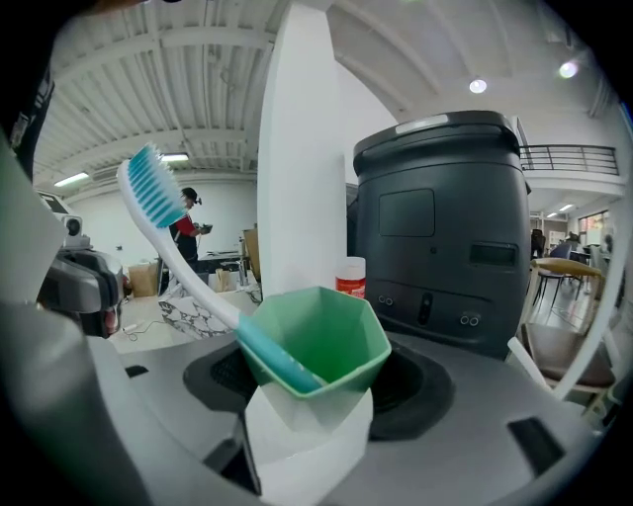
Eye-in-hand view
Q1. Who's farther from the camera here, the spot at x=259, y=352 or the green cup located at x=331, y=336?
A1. green cup located at x=331, y=336

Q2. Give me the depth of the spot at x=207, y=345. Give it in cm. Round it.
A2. 6

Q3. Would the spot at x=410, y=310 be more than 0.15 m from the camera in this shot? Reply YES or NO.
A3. YES

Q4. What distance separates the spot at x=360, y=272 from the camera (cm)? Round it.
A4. 26

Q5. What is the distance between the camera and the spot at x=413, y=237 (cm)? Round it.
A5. 35

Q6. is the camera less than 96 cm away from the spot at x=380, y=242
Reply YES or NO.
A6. YES

